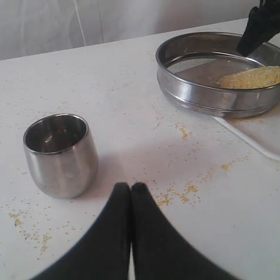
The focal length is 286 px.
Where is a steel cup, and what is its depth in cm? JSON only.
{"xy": [60, 154], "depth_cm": 26.3}
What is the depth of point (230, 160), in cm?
34.4
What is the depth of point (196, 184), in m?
0.32
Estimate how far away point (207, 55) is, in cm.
55.2
